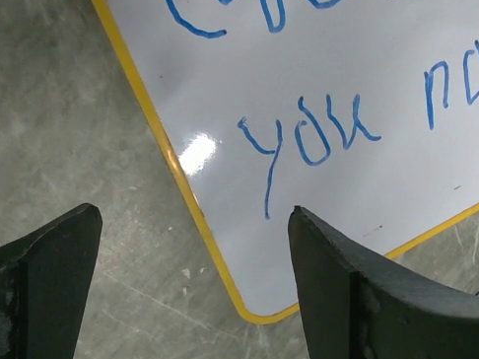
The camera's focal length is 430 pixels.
The lateral move that lines the hand up with the whiteboard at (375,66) is 10.0 cm right.
Measured along the approach axis, the fingertips are short of the whiteboard by 11.8 cm.
